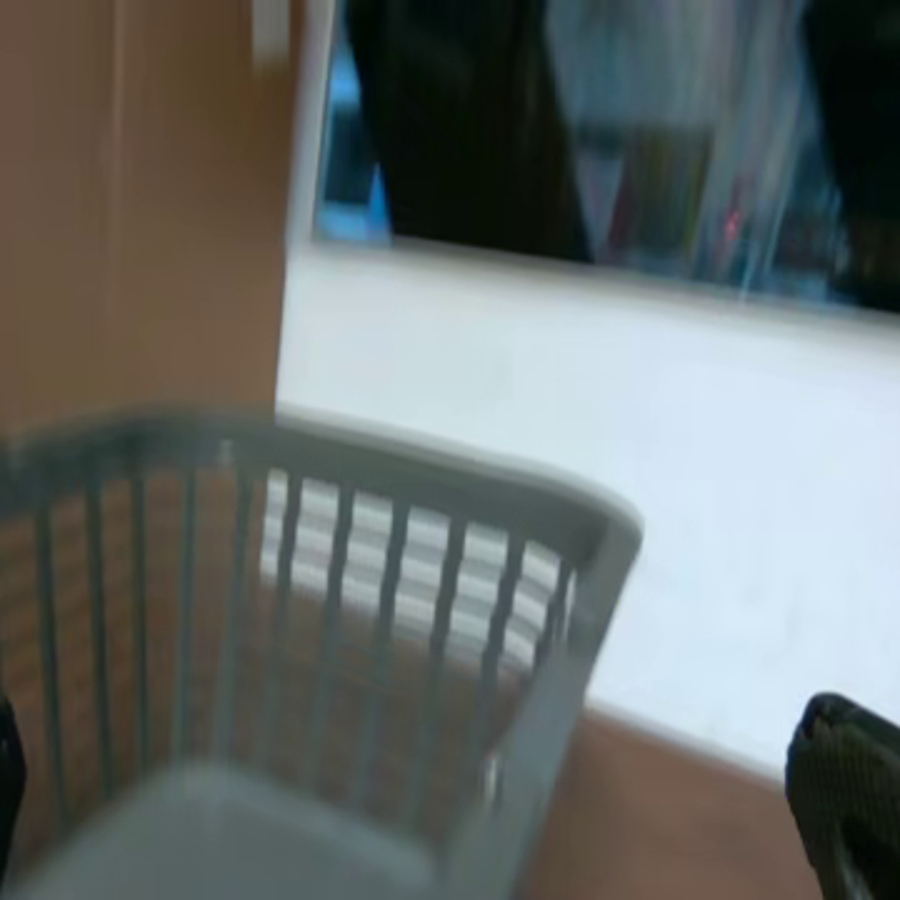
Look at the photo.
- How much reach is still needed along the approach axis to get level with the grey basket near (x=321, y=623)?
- 34.0 cm.
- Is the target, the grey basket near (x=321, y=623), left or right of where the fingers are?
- Left.
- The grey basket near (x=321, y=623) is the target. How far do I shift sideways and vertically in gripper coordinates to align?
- Left by 5.1 cm / down by 25.0 cm.
